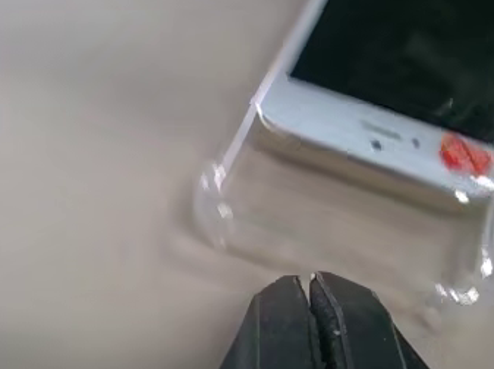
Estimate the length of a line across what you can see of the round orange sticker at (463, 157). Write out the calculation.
Real size: about 1.1 cm
Edge pixels: (442, 147), (490, 169)
Size in the image = sqrt((490 - 442)^2 + (169 - 147)^2) = 53 px
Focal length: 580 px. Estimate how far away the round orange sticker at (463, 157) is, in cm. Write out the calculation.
Distance = focal length * real size / size in the image = 580 * 1.1 / 53 = 12.0 cm
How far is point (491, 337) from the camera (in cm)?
10.6
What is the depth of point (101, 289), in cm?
10.5
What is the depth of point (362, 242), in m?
0.12
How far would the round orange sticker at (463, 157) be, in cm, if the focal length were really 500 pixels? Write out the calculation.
Distance = focal length * real size / size in the image = 500 * 1.1 / 53 = 10.4 cm
